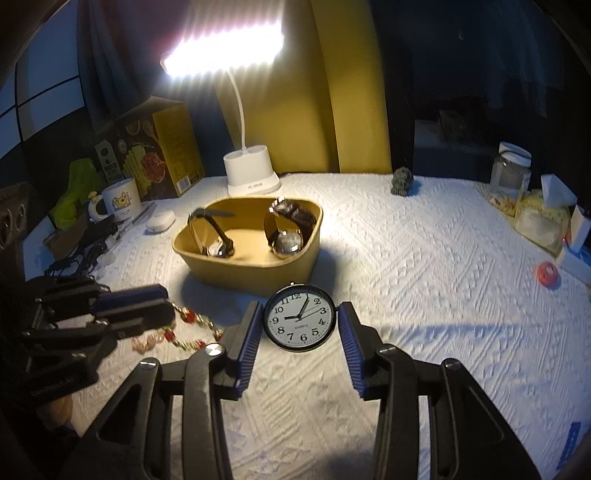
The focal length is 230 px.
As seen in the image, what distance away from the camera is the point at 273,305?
0.121m

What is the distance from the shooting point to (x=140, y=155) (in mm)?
401

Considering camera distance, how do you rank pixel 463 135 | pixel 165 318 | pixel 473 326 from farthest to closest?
pixel 463 135, pixel 473 326, pixel 165 318

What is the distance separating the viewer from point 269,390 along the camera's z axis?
0.151m

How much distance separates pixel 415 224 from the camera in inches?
10.99

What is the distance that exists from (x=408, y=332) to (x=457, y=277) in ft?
0.301

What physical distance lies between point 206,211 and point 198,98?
0.393 metres

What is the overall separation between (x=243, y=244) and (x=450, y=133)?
1.526ft

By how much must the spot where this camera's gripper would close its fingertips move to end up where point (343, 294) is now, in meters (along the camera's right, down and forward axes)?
(0.042, 0.010, 0.085)

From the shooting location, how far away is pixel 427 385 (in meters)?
0.060

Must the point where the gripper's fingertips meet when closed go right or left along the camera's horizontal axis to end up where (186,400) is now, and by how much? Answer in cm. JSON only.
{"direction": "left", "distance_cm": 3.5}

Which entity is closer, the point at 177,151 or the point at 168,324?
the point at 168,324

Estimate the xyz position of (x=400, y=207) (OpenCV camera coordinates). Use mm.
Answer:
(154, -60, 316)

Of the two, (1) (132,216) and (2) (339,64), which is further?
(1) (132,216)

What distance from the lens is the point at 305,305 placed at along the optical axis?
119mm

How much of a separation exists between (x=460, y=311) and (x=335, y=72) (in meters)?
0.393

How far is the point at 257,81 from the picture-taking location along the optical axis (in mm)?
345

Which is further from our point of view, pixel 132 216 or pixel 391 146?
pixel 132 216

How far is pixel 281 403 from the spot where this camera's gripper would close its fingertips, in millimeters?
85

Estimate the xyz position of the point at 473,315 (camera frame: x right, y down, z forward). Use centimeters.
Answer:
(16.7, 6.5, 16.2)

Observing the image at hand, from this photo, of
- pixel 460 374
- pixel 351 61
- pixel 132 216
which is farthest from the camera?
pixel 132 216

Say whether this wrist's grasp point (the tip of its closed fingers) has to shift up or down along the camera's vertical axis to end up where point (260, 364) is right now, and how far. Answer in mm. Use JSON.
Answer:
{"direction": "down", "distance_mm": 62}

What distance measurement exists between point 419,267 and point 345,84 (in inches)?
12.42

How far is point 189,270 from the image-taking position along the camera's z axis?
27.3 cm

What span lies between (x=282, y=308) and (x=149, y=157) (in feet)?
1.632

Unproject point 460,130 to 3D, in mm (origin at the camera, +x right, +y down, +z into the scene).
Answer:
(346, -249, 345)

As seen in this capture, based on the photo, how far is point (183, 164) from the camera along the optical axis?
1.507 ft
